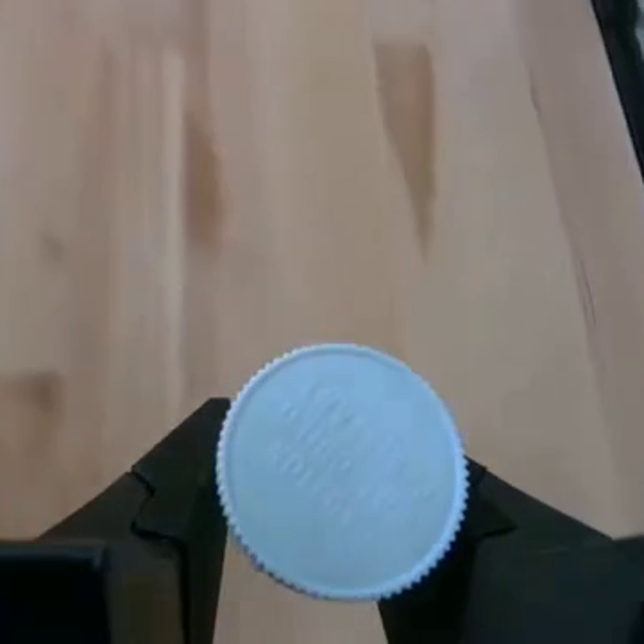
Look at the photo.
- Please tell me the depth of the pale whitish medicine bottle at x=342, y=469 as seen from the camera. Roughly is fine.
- 7cm
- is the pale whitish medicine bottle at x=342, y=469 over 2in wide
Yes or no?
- no
